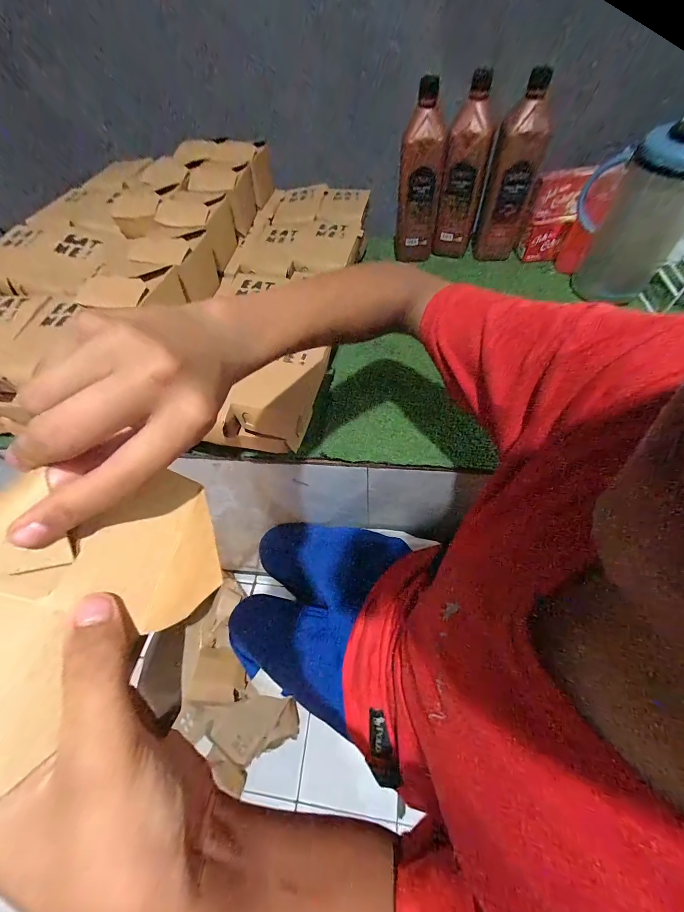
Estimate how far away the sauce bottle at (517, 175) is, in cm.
58.3
